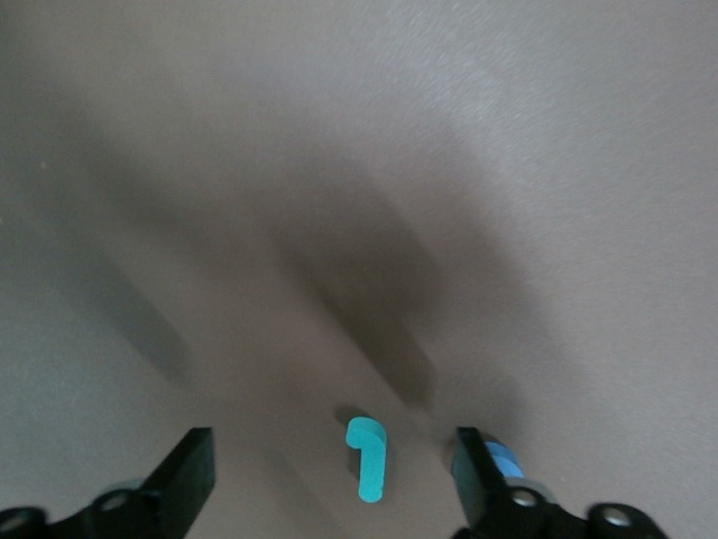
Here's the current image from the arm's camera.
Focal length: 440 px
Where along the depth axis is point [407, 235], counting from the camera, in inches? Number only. 5.8
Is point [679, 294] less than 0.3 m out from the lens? yes
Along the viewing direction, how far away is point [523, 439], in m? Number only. 0.164
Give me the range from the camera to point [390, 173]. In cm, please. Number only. 14.2
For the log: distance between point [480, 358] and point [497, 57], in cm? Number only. 9.9
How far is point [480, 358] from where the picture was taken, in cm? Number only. 15.6
